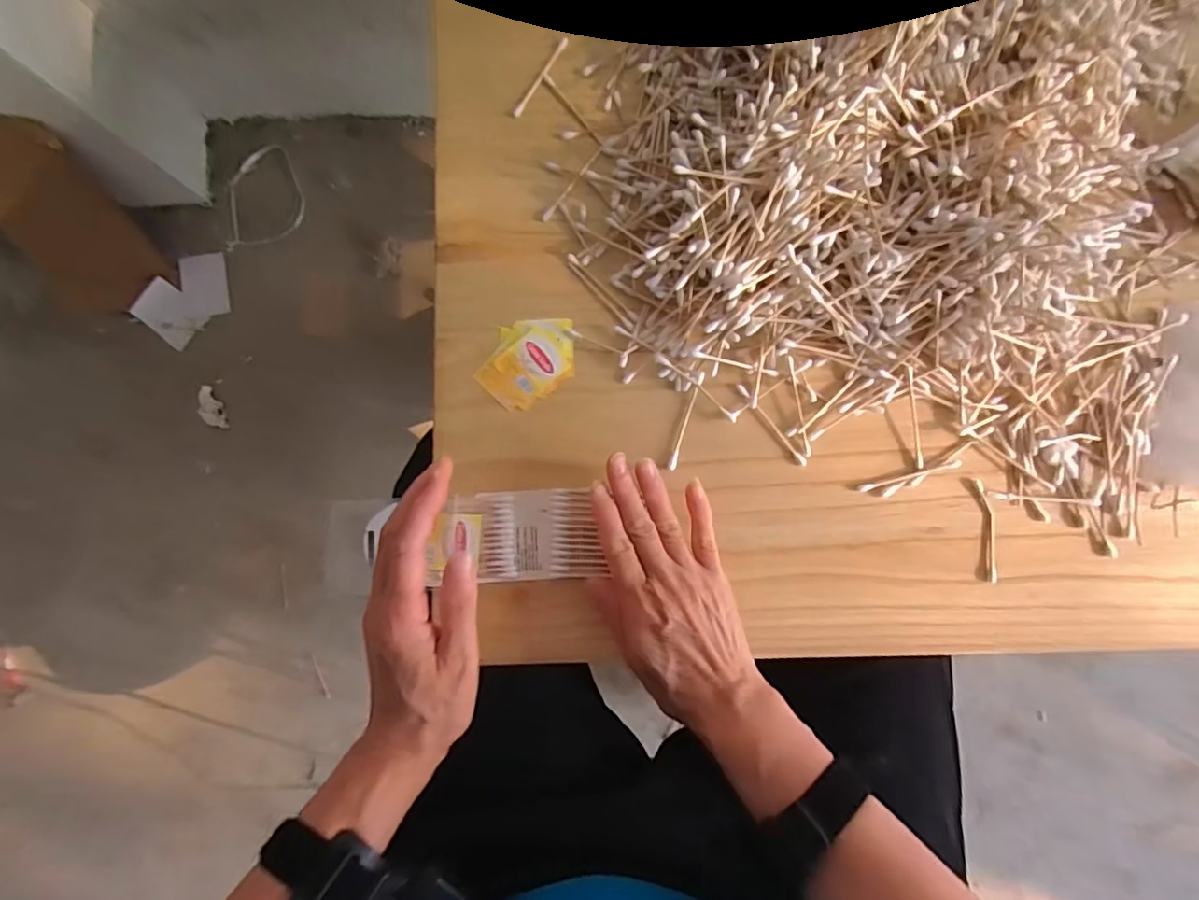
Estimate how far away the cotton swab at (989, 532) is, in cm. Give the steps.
Edges: (980, 480), (992, 583)
True span: about 7.2 cm
Apparent span = sqrt((992 - 980)^2 + (583 - 480)^2) = 104 px
Focal length: about 570 px
Depth = focal length * true span / apparent span = 570 * 7.2 / 104 = 39.5 cm
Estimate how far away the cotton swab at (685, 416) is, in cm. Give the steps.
Edges: (700, 374), (670, 470)
True span: about 7.2 cm
Apparent span = sqrt((700 - 670)^2 + (470 - 374)^2) = 101 px
Depth = focal length * true span / apparent span = 570 * 7.2 / 101 = 40.6 cm
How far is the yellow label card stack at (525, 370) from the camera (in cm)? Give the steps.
Edges: (475, 374), (573, 374)
True span: about 7.2 cm
Apparent span = 573 - 475 = 98 px
Depth = focal length * true span / apparent span = 570 * 7.2 / 98 = 41.9 cm
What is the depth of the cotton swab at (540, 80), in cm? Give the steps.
Edges: (567, 36), (512, 117)
True span: about 7.4 cm
Apparent span = sqrt((567 - 512)^2 + (117 - 36)^2) = 98 px
Depth = focal length * true span / apparent span = 570 * 7.4 / 98 = 43.0 cm
